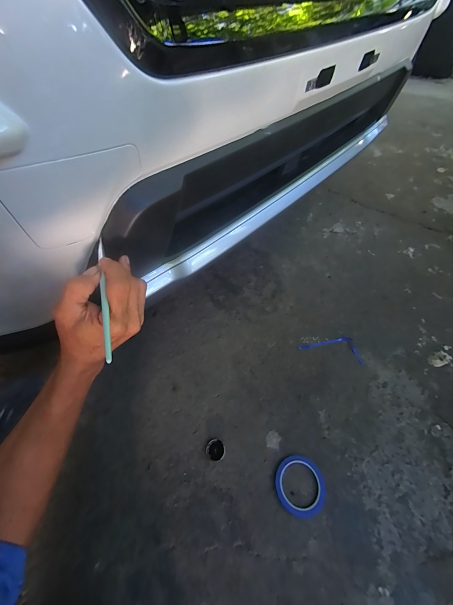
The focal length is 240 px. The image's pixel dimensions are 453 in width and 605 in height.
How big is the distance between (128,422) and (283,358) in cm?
42.4

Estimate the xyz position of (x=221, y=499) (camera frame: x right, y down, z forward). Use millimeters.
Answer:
(-10, 403, 521)

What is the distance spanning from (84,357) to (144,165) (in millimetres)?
216

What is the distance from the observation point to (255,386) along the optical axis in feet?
2.14

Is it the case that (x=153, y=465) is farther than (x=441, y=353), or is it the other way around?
(x=441, y=353)

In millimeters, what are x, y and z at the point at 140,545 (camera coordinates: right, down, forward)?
(-165, 459, 485)

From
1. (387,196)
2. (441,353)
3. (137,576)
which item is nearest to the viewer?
(137,576)

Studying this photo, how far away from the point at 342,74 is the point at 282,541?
0.83 meters

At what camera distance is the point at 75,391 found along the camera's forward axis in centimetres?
27.9

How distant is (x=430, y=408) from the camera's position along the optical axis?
626 mm

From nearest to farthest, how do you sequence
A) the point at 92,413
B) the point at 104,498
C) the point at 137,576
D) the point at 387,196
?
1. the point at 137,576
2. the point at 104,498
3. the point at 92,413
4. the point at 387,196

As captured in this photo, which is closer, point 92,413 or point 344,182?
point 92,413

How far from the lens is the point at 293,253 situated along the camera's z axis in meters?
0.91

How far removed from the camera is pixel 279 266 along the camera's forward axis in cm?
87.7

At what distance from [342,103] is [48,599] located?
3.407 ft

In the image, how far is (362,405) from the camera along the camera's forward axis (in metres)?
0.62

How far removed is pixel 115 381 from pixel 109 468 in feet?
0.61

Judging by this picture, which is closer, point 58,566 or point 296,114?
point 296,114

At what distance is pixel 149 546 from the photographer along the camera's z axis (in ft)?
1.59

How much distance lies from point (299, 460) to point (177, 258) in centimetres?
50.9

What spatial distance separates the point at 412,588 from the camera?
1.484 ft

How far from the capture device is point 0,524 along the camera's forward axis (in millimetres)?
253

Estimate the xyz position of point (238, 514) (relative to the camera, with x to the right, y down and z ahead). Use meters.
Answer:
(0.023, 0.420, 0.508)
